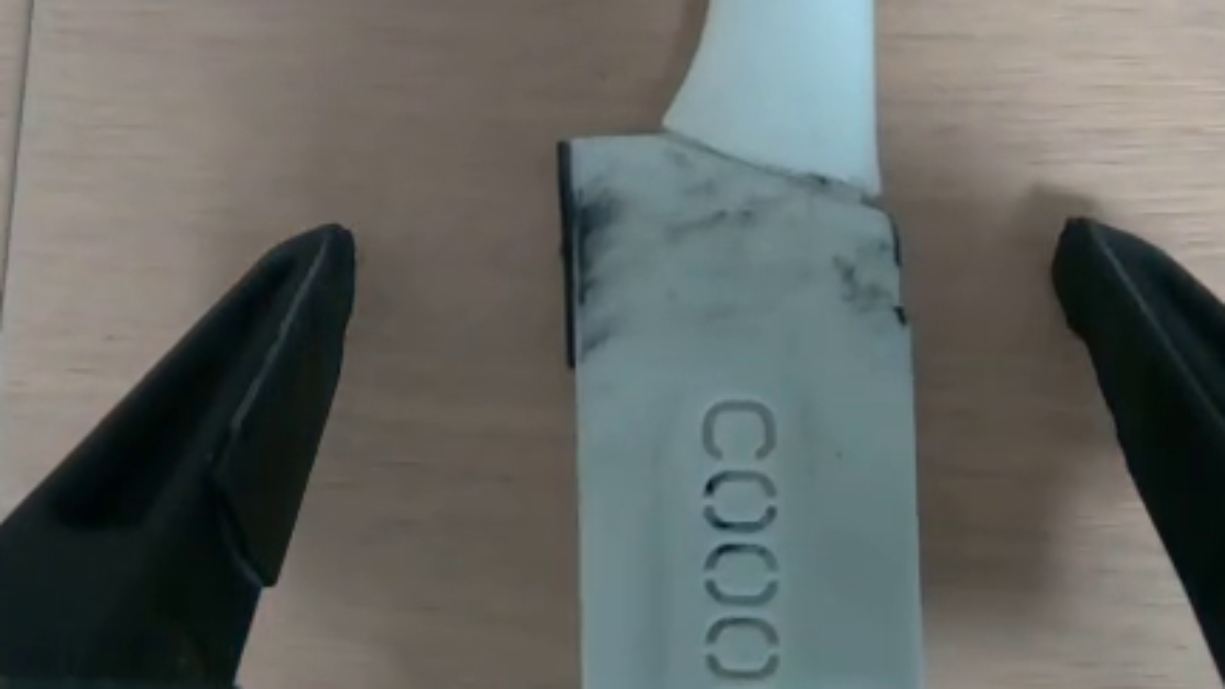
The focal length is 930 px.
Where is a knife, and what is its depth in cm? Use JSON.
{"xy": [741, 361], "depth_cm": 12.0}
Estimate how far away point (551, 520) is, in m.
0.14
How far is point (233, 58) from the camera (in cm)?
14.9
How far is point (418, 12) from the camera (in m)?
0.15
